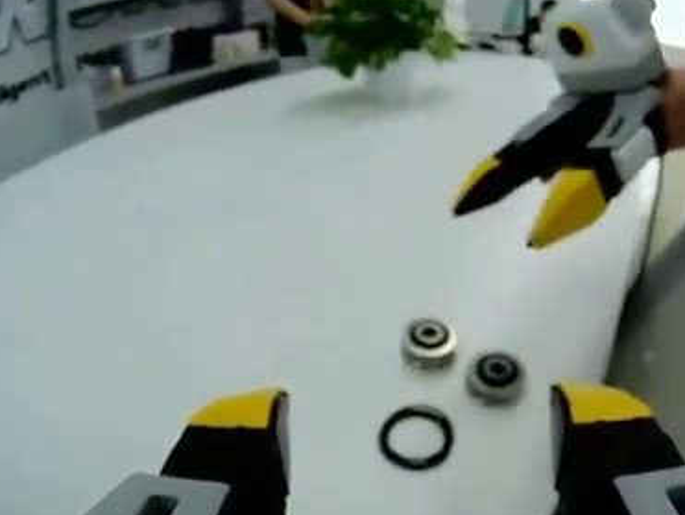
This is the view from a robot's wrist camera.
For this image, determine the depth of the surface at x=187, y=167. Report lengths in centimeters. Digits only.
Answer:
64.7
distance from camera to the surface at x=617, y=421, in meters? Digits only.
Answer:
0.074
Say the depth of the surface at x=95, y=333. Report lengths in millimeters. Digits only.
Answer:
330
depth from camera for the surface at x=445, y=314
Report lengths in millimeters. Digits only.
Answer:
324
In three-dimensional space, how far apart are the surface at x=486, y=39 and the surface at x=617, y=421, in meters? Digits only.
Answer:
2.229
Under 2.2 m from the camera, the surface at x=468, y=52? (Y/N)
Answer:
Y
